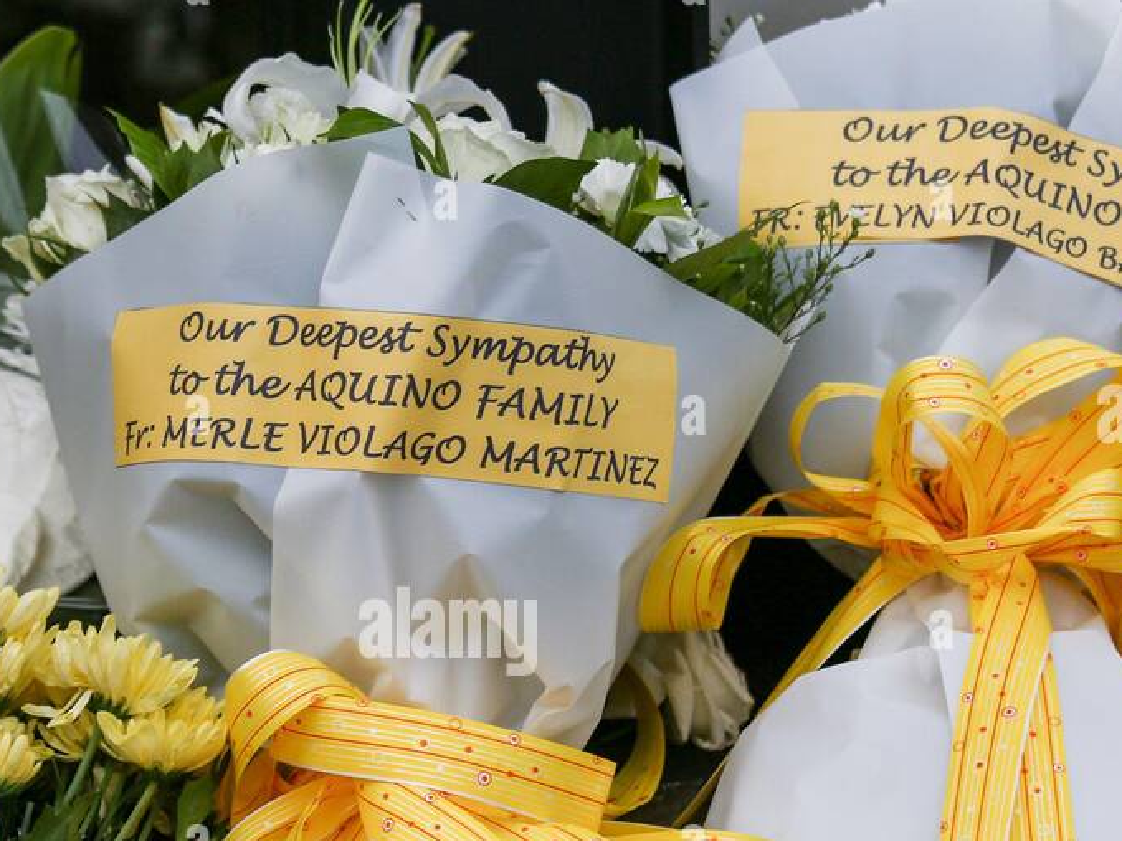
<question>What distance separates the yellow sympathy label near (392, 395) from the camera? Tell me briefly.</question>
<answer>Somewhere near 1.21 m.</answer>
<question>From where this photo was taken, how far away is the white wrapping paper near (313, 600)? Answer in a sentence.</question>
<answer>The depth is 1.23 m.</answer>
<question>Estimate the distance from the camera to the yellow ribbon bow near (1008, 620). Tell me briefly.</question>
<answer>1.28 m.</answer>
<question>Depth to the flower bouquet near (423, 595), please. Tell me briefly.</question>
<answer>1.23 m.</answer>
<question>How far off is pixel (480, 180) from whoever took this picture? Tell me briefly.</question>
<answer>Looks like 1.25 m.</answer>
